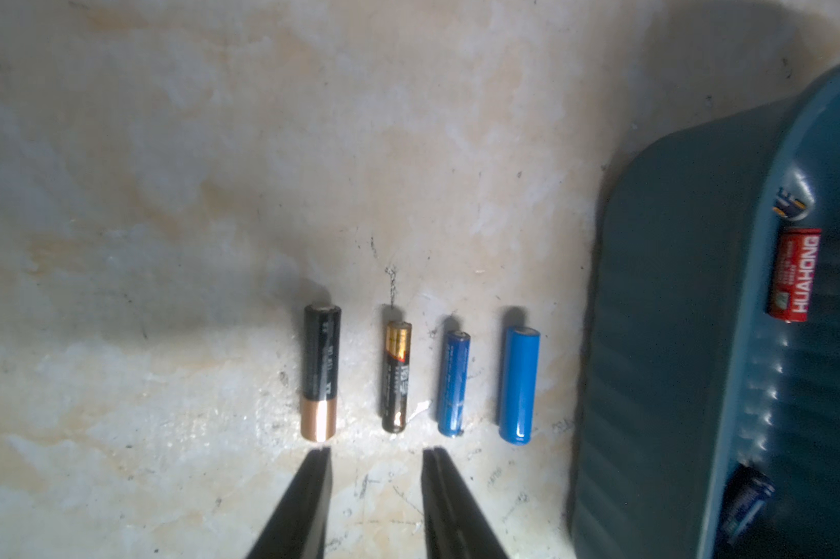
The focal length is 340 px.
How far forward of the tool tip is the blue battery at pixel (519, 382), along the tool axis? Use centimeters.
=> 5.1 centimeters
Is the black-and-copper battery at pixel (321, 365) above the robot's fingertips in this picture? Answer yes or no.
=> Yes
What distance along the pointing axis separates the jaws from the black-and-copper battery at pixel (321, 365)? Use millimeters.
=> 36 millimeters
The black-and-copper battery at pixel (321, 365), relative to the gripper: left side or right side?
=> Left
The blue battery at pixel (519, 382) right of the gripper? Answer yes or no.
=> Yes
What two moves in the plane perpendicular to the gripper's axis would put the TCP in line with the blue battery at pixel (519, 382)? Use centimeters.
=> 5.8 centimeters to the right / 2.1 centimeters down
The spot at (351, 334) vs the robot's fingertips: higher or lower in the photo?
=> Higher
